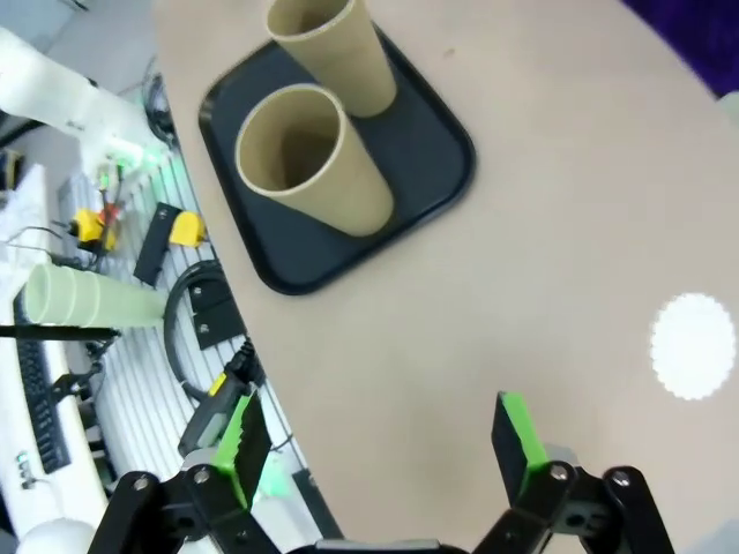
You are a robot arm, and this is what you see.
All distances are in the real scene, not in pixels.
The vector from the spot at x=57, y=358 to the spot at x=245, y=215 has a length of 607 mm.
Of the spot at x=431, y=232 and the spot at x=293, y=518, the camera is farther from the spot at x=293, y=518.
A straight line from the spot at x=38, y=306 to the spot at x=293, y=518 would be 472 mm long.
